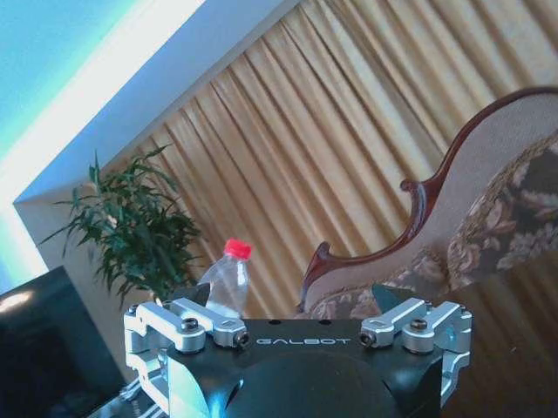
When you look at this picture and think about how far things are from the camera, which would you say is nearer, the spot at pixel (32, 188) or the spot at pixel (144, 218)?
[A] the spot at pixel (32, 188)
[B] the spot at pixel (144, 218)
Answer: B
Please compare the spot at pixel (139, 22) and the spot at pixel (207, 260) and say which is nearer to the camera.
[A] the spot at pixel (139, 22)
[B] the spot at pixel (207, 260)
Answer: A
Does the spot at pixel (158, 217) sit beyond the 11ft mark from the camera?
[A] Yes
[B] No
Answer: B
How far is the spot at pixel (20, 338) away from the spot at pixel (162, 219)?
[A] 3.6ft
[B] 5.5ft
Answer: A
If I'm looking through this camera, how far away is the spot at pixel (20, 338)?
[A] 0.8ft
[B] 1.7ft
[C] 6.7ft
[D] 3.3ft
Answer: C
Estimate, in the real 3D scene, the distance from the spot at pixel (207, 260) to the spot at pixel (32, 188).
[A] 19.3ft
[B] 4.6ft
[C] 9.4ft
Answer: B
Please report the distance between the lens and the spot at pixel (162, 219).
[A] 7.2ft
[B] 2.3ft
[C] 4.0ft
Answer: A
